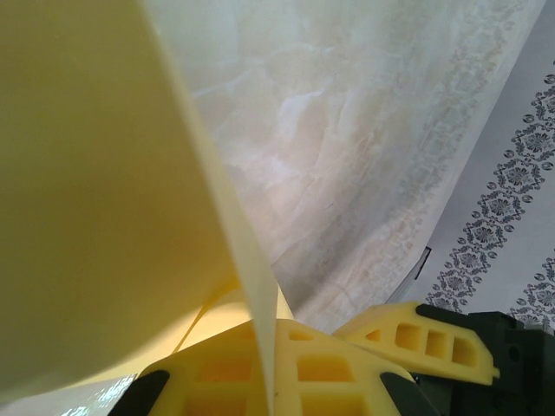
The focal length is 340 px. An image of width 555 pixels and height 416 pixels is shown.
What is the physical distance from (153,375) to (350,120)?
0.110 meters

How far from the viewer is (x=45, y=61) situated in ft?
0.154

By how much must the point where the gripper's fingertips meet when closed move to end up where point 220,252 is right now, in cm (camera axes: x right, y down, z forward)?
(-1.6, -2.2, 0.6)

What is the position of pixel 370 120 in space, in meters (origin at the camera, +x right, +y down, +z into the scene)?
(0.043, -0.039, 0.149)

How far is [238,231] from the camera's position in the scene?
0.340 feet

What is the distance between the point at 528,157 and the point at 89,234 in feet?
2.191

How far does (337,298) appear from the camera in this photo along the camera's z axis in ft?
0.821

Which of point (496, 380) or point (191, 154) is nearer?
point (191, 154)

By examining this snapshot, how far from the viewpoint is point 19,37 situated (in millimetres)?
44

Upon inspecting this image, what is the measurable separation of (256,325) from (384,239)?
0.229 meters

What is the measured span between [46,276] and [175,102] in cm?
4.0

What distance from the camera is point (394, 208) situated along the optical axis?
26.2cm

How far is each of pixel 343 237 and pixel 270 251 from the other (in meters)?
0.078

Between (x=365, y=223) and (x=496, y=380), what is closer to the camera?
(x=496, y=380)

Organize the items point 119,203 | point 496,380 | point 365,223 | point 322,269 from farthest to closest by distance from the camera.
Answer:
point 365,223, point 322,269, point 496,380, point 119,203

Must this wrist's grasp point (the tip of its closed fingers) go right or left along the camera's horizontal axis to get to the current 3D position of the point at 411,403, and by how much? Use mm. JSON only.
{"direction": "right", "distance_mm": 21}

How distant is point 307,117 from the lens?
0.108 m

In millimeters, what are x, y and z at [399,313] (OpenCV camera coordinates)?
(51, 41, 135)

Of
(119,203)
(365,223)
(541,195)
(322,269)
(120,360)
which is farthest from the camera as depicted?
(541,195)

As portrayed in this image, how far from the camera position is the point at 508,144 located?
557 mm

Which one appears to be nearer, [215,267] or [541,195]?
[215,267]

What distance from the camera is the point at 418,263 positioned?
0.646 meters

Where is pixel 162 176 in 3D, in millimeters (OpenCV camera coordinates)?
(-23, -7, 71)

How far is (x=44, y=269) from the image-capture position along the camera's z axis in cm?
6.0

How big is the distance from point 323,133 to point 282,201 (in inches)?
1.10

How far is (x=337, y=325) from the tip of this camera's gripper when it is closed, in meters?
0.217

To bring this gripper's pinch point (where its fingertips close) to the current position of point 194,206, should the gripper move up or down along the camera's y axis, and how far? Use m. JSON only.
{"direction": "up", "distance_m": 0.035}
